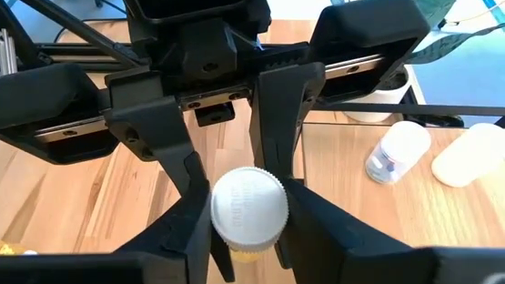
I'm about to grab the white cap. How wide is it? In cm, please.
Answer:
2.5
